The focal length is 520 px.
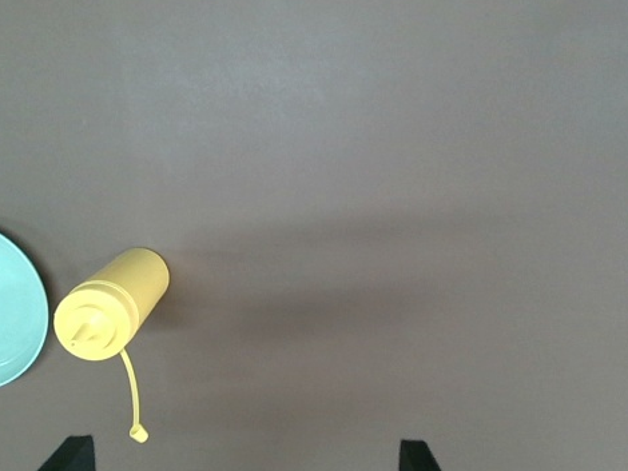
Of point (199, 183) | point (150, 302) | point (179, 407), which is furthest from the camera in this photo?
point (179, 407)

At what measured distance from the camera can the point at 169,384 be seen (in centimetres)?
59.1

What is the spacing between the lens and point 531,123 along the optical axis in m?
0.567

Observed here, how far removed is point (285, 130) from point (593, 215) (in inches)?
13.99

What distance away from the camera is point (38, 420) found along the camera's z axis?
0.587 meters

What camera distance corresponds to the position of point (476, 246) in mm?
587

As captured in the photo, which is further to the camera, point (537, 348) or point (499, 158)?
point (537, 348)

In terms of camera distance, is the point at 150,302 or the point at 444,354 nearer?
the point at 150,302

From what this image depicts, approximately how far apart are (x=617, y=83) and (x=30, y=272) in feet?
2.163

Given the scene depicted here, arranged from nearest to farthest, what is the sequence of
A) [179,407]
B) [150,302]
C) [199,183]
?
[150,302] < [199,183] < [179,407]

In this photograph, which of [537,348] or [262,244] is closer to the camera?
[262,244]

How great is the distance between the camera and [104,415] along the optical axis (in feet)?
1.942

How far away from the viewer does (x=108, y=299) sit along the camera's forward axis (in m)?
0.403

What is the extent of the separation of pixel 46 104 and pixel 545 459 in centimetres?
71.3

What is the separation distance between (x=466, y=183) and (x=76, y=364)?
48.7 cm

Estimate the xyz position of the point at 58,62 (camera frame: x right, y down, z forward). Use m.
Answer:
(-0.262, -0.178, 0.521)

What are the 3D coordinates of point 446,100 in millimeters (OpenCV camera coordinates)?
(139, -141, 557)

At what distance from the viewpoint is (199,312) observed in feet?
1.896

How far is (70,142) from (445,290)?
17.35 inches

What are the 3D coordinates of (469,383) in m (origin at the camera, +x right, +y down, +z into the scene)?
(0.185, 0.177, 0.617)

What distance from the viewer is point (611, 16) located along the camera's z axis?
554mm

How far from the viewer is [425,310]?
59.6 cm

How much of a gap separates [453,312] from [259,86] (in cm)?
33.1
